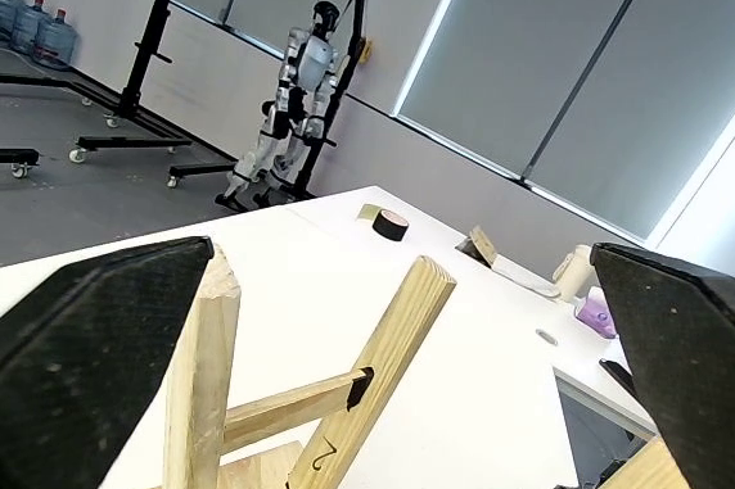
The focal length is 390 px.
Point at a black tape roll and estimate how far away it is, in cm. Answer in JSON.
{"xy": [389, 225], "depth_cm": 101.7}
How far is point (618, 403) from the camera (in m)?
0.777
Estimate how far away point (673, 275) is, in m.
0.068
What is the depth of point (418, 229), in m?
1.211
